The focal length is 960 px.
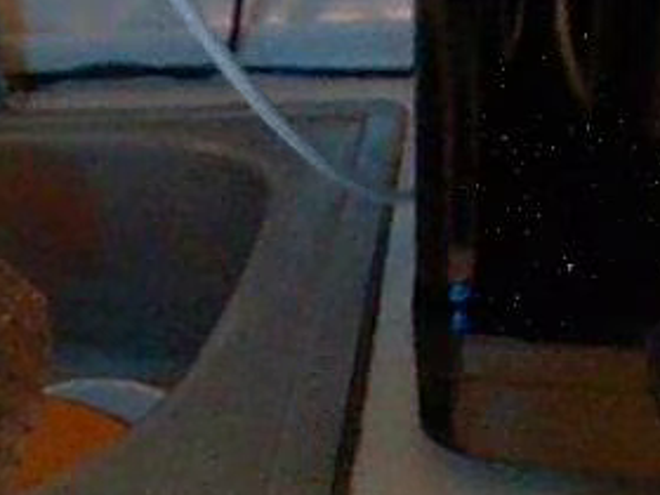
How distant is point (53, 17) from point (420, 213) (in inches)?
16.82

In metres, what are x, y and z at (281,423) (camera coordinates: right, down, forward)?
(-0.014, 0.051, 0.273)

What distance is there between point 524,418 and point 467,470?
0.033 meters

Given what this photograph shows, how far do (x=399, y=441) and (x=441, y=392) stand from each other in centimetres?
4.2

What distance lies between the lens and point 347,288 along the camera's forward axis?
1.127 ft

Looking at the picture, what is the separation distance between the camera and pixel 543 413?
0.235 m

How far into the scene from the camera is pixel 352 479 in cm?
26.3

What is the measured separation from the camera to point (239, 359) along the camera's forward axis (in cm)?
30.7

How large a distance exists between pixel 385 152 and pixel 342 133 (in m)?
0.031

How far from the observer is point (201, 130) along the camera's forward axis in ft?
1.530

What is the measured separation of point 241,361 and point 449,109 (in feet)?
0.411

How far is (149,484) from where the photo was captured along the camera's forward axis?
25.4 centimetres

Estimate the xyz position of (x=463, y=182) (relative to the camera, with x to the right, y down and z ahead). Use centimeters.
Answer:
(3.1, -1.6, 22.3)

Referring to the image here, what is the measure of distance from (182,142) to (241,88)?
0.058m

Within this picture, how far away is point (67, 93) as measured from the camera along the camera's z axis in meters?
0.585

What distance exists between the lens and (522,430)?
0.783 ft

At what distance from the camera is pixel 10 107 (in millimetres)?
572

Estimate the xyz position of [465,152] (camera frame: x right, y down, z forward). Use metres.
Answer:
(0.031, -0.022, 0.220)
